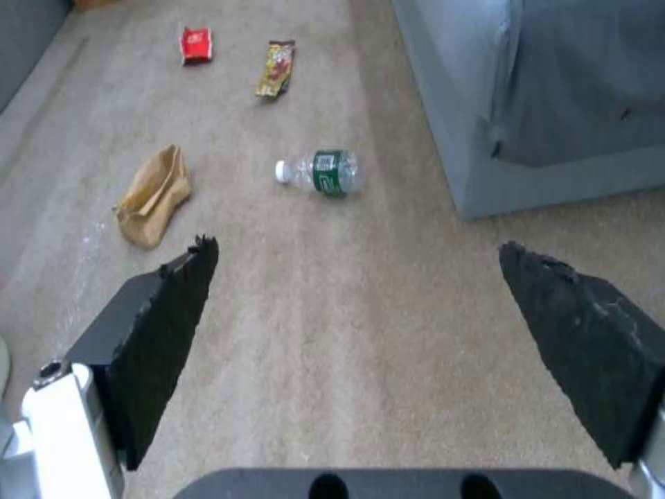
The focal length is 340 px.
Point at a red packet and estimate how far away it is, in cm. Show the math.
Location: (194, 40)
Opposite edges: (180, 46), (212, 46)
Apparent size = 212 - 180 = 32 px
Physical size: about 9.3 cm
Depth = focal length * physical size / apparent size = 340 * 9.3 / 32 = 98.8 cm
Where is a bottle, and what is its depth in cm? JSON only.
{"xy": [331, 172], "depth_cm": 60.6}
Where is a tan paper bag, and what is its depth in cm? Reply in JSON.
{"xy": [160, 186], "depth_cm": 70.0}
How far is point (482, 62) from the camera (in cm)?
37.2
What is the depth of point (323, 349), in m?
0.512
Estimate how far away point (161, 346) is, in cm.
8.0
